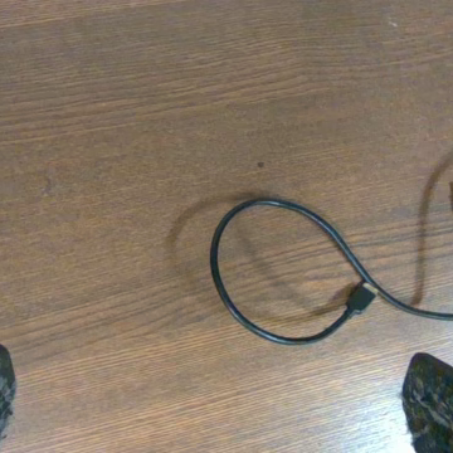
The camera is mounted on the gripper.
The small connector at (x=365, y=293) sits 27 centimetres from the gripper's fingertips.
